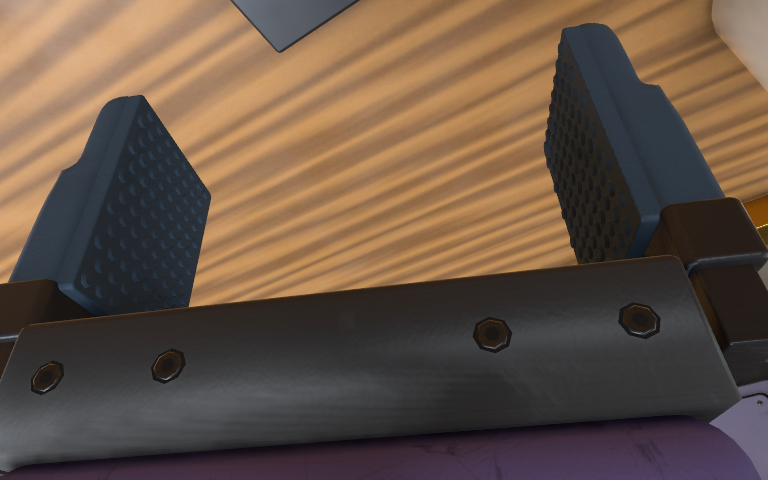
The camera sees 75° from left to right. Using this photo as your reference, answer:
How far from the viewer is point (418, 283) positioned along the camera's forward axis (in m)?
0.070

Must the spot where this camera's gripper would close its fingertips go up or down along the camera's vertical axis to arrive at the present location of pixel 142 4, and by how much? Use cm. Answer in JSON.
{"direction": "up", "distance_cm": 8.0}

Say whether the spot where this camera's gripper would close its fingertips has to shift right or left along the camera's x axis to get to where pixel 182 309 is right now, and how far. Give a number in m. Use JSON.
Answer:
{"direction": "left", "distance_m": 0.023}

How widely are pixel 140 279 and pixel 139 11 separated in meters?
0.184

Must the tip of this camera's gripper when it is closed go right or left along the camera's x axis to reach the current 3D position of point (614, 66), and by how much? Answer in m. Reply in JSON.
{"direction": "right", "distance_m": 0.051}

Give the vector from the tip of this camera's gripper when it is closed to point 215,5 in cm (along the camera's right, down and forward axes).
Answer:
(-7.3, -8.1, 10.9)

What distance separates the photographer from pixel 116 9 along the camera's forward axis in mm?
234

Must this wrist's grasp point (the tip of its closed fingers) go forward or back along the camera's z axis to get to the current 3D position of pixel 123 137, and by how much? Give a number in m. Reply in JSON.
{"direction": "back", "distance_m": 0.019}

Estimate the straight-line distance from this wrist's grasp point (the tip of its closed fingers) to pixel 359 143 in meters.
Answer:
0.187

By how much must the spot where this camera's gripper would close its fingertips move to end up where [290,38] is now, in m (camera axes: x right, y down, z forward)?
(-0.031, -0.050, 0.072)

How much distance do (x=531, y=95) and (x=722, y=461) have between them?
271mm

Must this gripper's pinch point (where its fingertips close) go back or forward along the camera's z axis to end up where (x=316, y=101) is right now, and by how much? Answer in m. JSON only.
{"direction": "forward", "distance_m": 0.157}

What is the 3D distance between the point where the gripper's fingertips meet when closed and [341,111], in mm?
171

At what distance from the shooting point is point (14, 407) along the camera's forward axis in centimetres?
6.8

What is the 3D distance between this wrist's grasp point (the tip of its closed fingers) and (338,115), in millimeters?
173

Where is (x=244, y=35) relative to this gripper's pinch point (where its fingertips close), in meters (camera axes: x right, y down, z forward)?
(-0.063, -0.072, 0.122)

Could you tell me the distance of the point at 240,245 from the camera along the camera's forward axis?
38.2 cm

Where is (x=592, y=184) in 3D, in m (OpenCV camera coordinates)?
(0.041, -0.011, 0.099)

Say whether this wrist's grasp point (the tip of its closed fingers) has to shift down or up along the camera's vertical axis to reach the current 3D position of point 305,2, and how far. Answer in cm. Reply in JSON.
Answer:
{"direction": "up", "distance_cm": 6.0}

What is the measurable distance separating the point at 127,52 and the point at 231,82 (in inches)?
1.99
